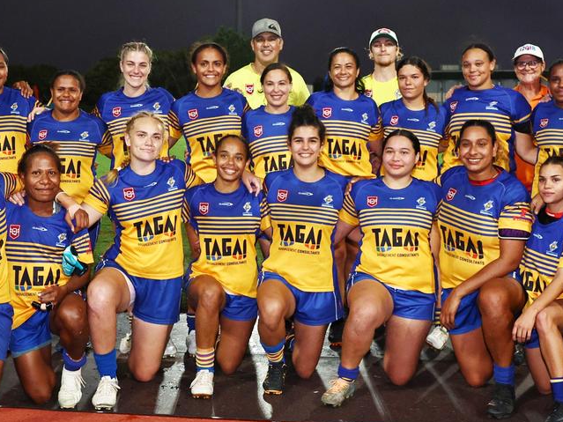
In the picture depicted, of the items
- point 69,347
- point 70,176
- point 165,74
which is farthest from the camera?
point 165,74

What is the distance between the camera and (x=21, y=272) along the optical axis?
5025mm

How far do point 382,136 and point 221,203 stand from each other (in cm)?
147

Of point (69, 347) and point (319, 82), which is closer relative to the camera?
point (69, 347)

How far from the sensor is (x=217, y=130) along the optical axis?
6.15 metres

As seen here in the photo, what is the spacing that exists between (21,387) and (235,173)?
78.1 inches

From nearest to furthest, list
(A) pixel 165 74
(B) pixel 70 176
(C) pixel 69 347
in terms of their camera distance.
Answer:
(C) pixel 69 347
(B) pixel 70 176
(A) pixel 165 74

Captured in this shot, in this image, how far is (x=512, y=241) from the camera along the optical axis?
511 cm

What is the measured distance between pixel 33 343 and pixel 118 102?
83.0 inches

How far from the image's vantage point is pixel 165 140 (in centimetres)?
570

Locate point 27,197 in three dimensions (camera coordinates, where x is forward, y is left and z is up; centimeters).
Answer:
(510, 161, 8)

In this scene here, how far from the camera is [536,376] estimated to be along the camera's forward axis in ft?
16.8

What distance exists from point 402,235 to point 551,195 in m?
0.95

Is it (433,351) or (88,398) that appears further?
(433,351)

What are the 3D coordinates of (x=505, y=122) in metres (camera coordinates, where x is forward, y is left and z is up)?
(5.98, -1.63, 0.65)

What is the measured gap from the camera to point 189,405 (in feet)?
16.1

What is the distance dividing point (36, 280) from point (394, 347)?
233cm

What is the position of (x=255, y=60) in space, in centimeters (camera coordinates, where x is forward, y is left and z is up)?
(688, 22, 128)

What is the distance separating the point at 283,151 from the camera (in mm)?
5978

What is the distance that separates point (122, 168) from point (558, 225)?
2.85 metres

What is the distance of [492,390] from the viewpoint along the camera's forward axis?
523cm

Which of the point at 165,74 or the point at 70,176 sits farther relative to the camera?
the point at 165,74

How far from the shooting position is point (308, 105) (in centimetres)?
607
